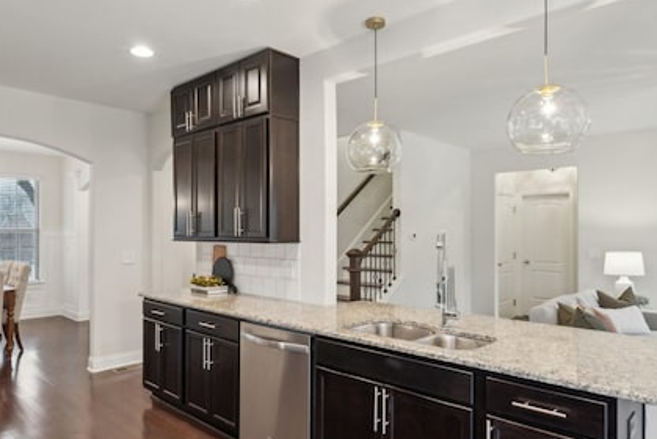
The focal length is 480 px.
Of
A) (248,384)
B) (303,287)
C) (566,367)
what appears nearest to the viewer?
(566,367)

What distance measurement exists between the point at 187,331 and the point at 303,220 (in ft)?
4.04

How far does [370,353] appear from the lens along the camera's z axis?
8.03 ft

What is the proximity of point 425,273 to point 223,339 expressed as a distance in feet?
14.0

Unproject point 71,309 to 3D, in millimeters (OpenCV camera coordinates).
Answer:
(-4365, 1529, 7807)

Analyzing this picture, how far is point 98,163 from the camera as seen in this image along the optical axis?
4956mm

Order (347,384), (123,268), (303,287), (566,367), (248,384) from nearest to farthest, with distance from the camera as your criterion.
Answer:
(566,367) < (347,384) < (248,384) < (303,287) < (123,268)

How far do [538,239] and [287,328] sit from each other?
21.8 ft

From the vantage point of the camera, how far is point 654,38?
3.67 m

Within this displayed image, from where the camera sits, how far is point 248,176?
12.2 ft

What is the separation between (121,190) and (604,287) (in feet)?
20.9

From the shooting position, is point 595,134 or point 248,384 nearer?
point 248,384

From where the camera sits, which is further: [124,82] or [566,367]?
[124,82]

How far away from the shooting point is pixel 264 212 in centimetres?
361

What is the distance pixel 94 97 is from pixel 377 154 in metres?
3.24

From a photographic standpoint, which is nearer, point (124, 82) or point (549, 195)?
point (124, 82)

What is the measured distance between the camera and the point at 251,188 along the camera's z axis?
3703mm

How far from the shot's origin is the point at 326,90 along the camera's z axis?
3613mm

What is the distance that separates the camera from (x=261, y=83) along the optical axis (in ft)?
11.9

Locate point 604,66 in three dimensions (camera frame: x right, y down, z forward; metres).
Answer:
(2.23, -1.24, 4.21)

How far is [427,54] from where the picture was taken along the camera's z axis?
3106 mm

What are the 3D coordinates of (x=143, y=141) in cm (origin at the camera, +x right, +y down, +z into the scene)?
(-209, -87, 534)

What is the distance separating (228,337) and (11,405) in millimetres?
2151
